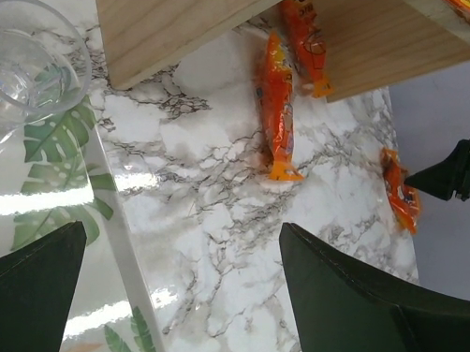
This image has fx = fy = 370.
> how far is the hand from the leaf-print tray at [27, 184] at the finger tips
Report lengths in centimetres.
roughly 15.0cm
